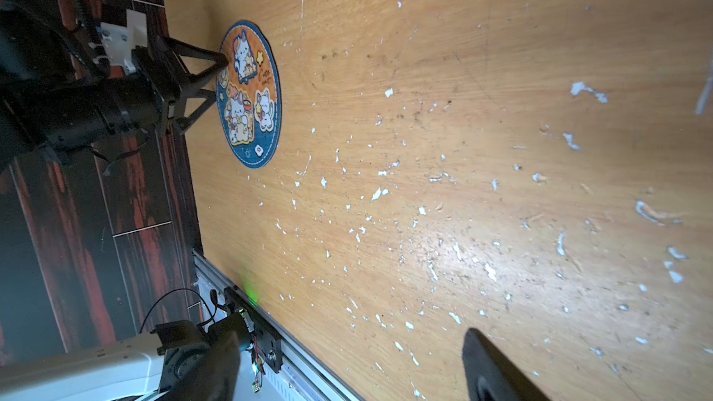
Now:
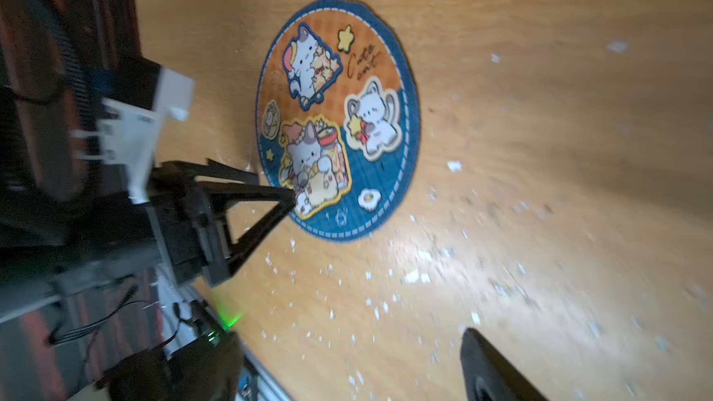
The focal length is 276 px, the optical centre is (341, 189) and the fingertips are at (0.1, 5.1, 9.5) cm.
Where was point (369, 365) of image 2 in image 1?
[359, 288]
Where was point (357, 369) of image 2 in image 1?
[351, 297]
